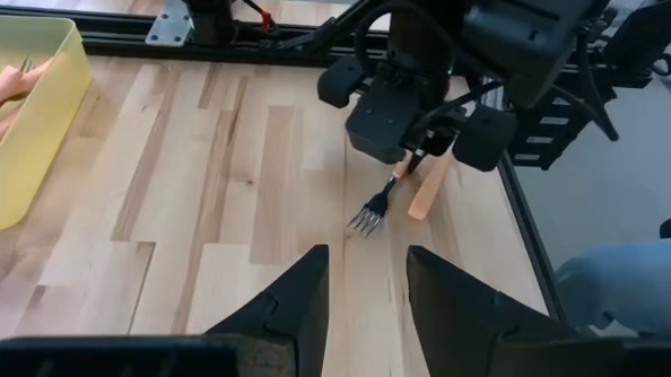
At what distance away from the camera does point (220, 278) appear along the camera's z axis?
0.324 m

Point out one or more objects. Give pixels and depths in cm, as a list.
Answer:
- fork (369,213): 37.6 cm

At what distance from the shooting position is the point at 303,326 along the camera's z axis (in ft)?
0.200

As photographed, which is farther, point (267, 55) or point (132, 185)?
point (267, 55)

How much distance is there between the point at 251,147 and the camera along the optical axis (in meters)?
0.419

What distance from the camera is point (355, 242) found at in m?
0.357

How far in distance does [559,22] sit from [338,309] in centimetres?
26.1

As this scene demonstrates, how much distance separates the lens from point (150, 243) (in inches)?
13.33

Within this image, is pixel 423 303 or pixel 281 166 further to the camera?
pixel 281 166

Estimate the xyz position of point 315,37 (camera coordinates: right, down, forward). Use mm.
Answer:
(-27, -200, 490)

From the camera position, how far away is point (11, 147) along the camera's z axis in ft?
1.057

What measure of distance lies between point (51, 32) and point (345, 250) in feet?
1.422

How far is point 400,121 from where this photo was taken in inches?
11.57

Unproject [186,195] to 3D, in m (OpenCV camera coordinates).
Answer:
(-0.152, 0.008, 0.373)

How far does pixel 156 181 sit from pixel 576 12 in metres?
0.379

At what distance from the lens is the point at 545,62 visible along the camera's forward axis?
22.2 centimetres

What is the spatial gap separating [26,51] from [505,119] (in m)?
0.557

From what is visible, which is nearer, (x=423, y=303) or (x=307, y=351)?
(x=307, y=351)
